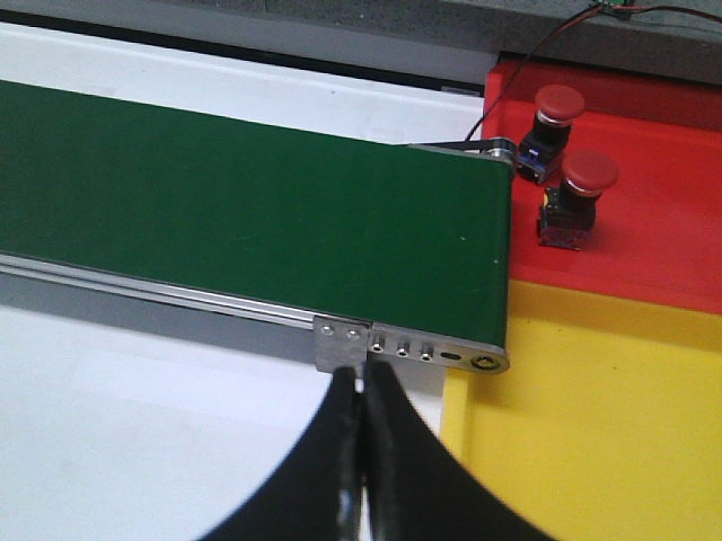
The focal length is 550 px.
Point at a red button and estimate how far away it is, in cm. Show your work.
Pixel: (560, 102)
Edge pixels: (536, 103), (583, 103)
Size in the image = 583 - 536 = 47 px
True size ~ 3.5 cm
Distance = focal length * true size / size in the image = 550 * 3.5 / 47 = 41.0 cm
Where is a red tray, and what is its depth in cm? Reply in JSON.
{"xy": [652, 250], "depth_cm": 44.4}
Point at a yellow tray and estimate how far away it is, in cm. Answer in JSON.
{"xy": [595, 436], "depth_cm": 35.3}
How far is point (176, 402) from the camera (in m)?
0.359
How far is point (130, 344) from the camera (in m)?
0.383
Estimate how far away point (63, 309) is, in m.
0.397
